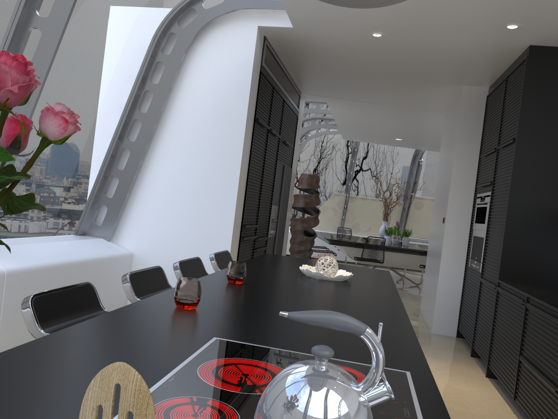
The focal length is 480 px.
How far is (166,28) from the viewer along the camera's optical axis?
4589mm

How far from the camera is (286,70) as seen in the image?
230 inches

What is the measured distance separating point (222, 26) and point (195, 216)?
1.82 meters

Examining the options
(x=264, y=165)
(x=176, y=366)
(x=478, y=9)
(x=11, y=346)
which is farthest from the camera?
(x=264, y=165)

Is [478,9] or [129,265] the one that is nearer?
[478,9]

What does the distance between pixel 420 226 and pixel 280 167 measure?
757cm

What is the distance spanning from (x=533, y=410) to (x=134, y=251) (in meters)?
3.56

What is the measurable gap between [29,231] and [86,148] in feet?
2.80

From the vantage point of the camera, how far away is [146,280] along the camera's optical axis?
2458 mm

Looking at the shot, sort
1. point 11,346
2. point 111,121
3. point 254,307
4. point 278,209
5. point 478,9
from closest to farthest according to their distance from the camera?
point 254,307 → point 11,346 → point 478,9 → point 111,121 → point 278,209

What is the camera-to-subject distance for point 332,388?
82 cm

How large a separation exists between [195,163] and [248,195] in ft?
2.07

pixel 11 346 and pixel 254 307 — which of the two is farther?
pixel 11 346

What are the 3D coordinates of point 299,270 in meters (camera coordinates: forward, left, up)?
(3.18, -0.13, -0.40)

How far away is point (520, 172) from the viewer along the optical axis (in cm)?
417

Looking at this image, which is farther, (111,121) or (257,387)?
(111,121)

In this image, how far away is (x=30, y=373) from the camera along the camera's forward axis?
1.01 metres

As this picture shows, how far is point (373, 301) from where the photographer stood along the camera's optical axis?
92.4 inches

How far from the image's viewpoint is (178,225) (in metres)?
4.64

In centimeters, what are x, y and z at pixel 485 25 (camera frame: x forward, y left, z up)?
(389, -166, 148)

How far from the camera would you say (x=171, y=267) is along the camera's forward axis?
465 cm

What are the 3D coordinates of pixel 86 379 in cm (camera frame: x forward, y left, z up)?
(101, 40, -36)

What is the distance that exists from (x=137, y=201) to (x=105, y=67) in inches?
51.1
